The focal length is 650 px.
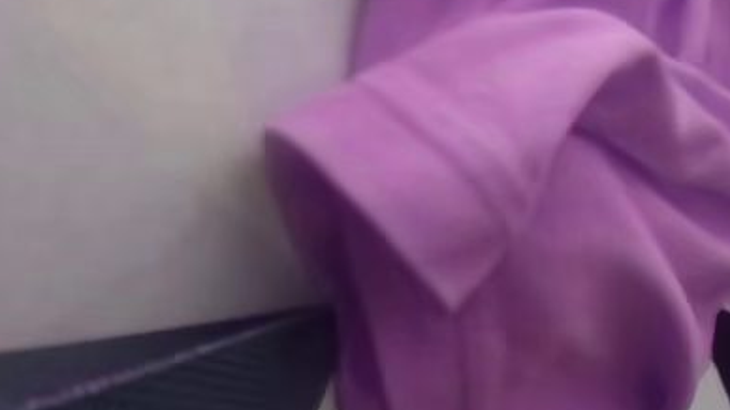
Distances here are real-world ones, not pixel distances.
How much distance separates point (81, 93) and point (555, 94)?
73 millimetres

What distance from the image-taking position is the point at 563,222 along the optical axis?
0.406ft

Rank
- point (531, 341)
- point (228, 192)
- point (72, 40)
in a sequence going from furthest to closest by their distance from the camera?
point (531, 341) > point (228, 192) > point (72, 40)

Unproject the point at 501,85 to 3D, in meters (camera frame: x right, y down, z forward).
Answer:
(0.021, -0.019, 0.098)

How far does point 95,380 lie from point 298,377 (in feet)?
0.148

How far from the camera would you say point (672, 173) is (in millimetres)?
145

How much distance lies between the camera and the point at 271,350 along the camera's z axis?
0.090m

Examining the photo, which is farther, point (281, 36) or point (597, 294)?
point (597, 294)

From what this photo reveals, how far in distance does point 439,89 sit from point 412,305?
0.139ft

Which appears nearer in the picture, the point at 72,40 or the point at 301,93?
the point at 72,40

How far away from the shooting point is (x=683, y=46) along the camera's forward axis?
16.2cm

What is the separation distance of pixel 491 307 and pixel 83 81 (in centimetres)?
8.5

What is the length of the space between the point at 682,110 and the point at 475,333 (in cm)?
6.7

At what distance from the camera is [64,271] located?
0.291 ft

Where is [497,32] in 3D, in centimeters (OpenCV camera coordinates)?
(2.2, -3.0, 10.7)

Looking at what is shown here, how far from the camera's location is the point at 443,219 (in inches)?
3.54

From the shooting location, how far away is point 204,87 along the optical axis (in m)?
0.100

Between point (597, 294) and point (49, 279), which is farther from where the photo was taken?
point (597, 294)

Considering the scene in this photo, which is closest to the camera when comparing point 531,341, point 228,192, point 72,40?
point 72,40

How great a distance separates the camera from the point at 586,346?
13.9 centimetres

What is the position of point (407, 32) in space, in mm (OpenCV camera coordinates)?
(7, -32, 118)

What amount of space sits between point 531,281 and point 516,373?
0.079 feet

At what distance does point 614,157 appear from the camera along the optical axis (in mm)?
132
